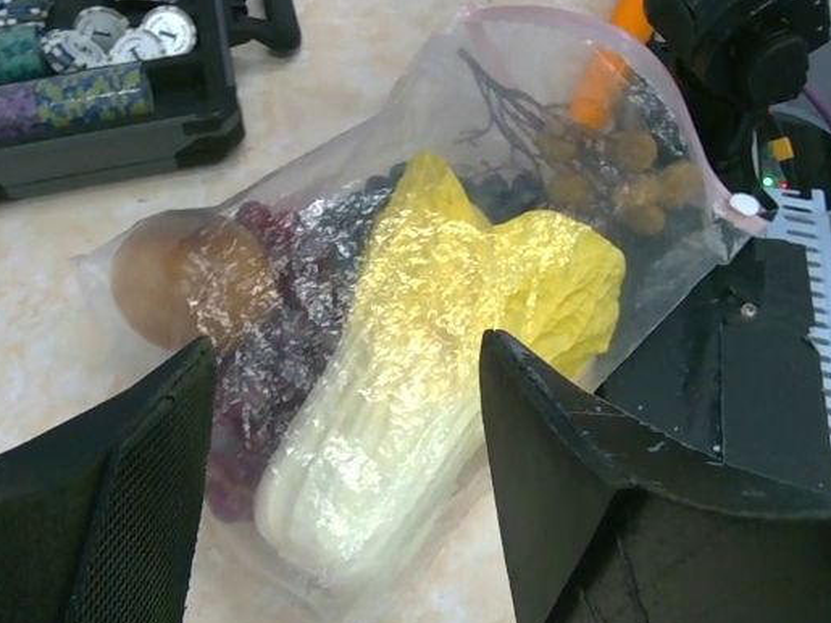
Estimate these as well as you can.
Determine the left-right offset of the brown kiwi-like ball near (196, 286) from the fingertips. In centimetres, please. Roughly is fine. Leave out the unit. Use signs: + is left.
7
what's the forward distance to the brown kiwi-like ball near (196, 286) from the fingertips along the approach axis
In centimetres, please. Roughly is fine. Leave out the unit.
11
